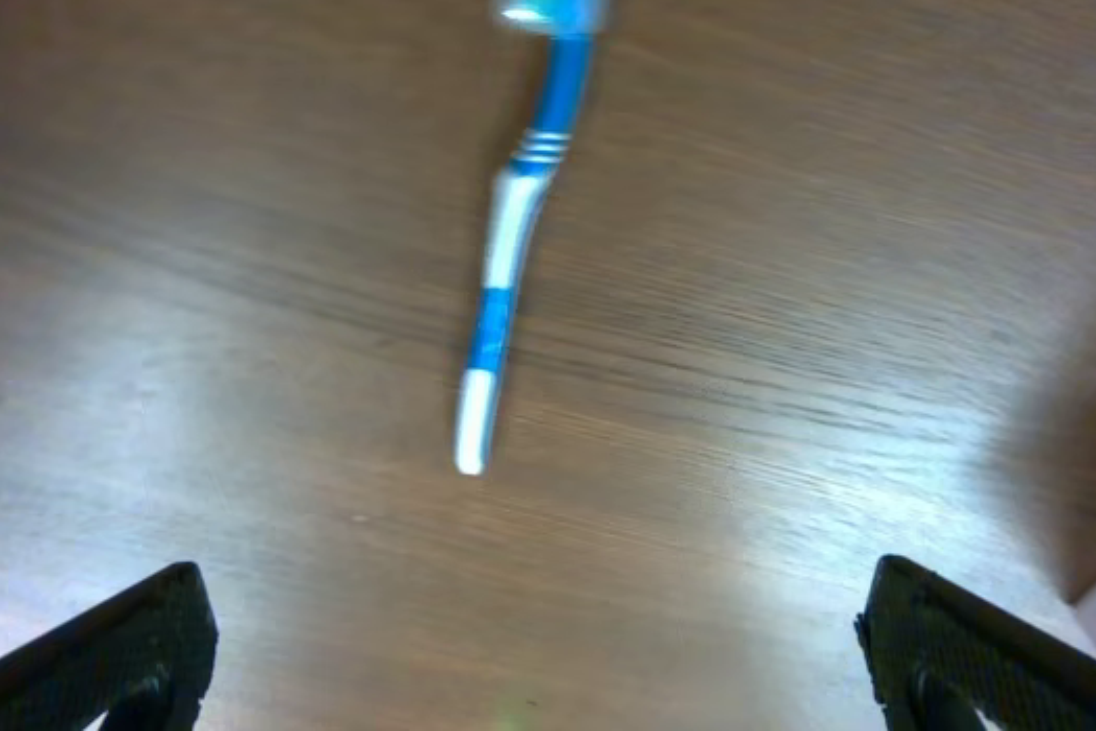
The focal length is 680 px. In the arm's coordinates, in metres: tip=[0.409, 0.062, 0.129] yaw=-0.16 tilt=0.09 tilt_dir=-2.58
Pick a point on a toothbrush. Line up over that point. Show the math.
Toothbrush: pixel (531, 168)
Where the gripper would land: (573, 249)
Offset right in the picture: about -0.013 m
Offset up in the picture: about 0.026 m
Picture right, in the arm's axes = (cos(yaw), sin(yaw)) = (cos(-0.16), sin(-0.16)) = (0.987, -0.159)
Picture up, in the arm's axes = (-sin(yaw), cos(yaw)) = (0.159, 0.987)
Move = offset right * picture right + offset up * picture up = -0.013 * (0.987, -0.159) + 0.026 * (0.159, 0.987) = (-0.009, 0.028) m
New position = tip + move = (0.409, 0.062) + (-0.009, 0.028) = (0.400, 0.090) m
Length of the move = sqrt((-0.009)^2 + 0.028^2) = 0.029 m
Lined up to begin with (within 0.02 m)? 0.029 >= 0.02, so no
